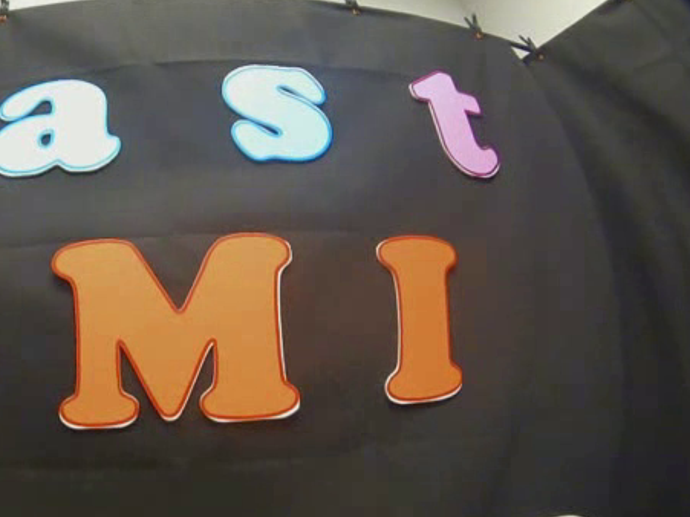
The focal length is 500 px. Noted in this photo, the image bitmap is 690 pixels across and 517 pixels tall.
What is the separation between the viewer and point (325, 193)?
0.793 m

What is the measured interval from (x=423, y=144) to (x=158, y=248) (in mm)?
549

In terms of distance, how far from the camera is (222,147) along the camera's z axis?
76.0 centimetres

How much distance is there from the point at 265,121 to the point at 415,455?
0.652 meters

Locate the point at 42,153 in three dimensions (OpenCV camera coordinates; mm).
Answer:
(-457, -214, 657)

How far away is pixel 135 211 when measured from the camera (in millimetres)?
675

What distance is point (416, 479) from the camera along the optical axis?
718 millimetres

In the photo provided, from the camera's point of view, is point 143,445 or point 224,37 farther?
point 224,37

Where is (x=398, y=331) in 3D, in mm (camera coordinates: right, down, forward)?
(88, 122, 766)

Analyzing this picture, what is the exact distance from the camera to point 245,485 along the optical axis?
61.6 centimetres

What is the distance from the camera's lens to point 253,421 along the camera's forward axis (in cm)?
64.5

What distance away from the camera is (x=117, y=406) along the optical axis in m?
0.578

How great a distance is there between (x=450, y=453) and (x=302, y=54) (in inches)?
32.95

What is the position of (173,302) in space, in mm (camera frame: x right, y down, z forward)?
(-242, 69, 650)

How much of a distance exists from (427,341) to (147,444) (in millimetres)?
471

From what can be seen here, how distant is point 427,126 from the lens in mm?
938

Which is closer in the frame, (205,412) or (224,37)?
(205,412)

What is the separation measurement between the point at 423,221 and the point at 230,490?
0.580m

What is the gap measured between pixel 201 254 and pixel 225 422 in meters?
0.279

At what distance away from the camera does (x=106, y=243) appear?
63.4 cm
